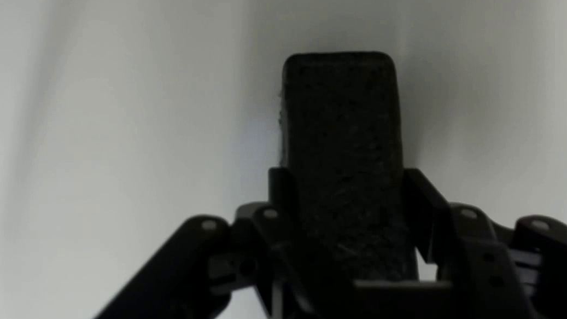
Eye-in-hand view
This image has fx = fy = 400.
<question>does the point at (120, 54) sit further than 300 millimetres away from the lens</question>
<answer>No.</answer>
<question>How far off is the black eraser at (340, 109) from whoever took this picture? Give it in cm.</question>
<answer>Looks like 16.2 centimetres.</answer>
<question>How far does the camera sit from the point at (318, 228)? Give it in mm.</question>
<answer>Roughly 149 millimetres.</answer>
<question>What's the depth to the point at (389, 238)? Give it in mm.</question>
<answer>Roughly 149 millimetres from the viewpoint.</answer>
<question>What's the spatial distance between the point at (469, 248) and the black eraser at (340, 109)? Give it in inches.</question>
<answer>Close to 3.1 inches.</answer>
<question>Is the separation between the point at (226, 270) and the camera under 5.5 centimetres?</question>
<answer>No.</answer>
